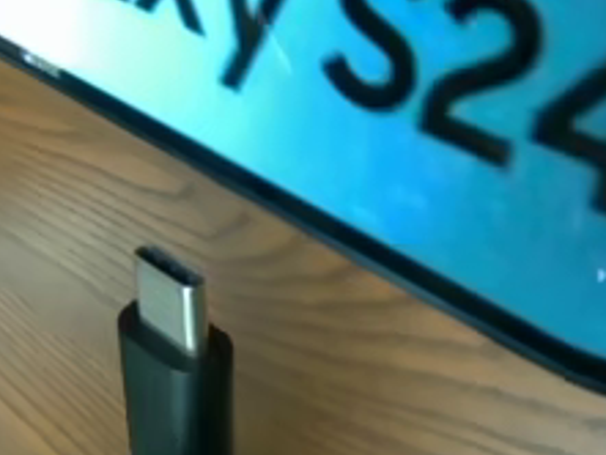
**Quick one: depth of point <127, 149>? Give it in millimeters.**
451 millimeters.

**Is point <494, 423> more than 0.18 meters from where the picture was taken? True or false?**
True.

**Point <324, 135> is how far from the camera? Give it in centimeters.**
6.4 centimeters.

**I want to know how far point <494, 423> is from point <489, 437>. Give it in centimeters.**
Best guess: 0.6 centimeters.

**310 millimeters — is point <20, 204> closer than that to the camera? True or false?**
False.

